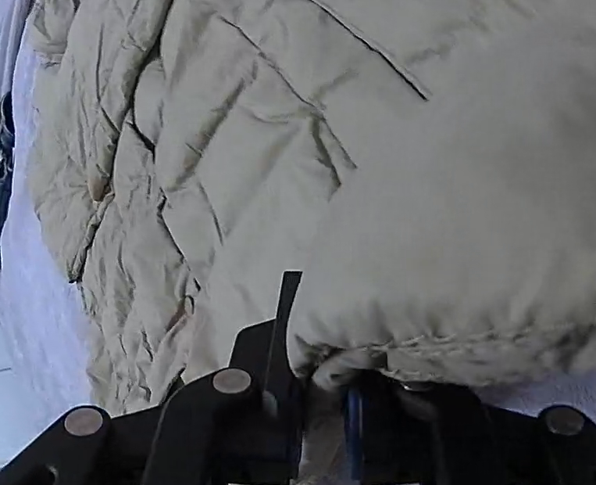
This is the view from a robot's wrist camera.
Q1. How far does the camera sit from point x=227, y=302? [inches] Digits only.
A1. 9.5

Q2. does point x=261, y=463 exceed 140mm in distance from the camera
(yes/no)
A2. no

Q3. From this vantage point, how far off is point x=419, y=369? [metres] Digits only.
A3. 0.082

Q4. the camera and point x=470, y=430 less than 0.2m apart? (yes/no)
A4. yes

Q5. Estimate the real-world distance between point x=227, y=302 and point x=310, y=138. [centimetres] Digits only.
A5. 9.9

